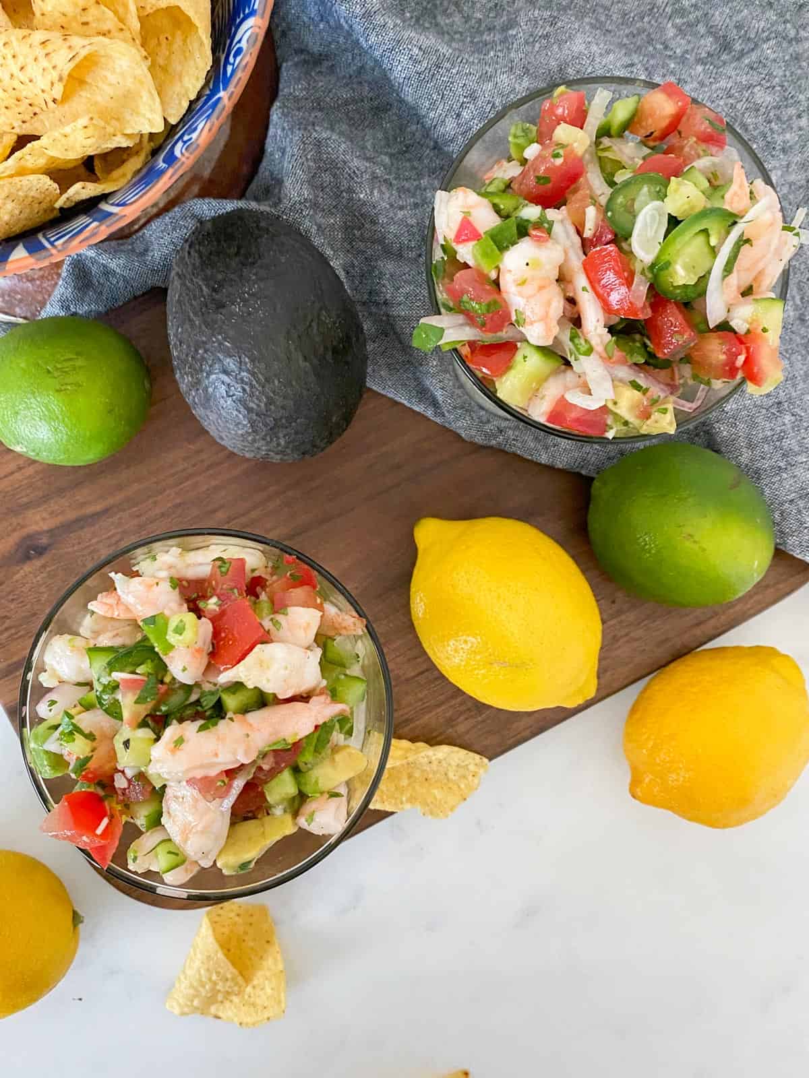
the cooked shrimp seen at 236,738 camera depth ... 0.43 metres
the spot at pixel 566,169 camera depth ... 0.44 metres
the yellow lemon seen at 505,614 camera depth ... 0.48 metres
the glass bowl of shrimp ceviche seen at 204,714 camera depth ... 0.45 metres
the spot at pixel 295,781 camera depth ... 0.46 metres
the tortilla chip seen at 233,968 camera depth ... 0.52 metres
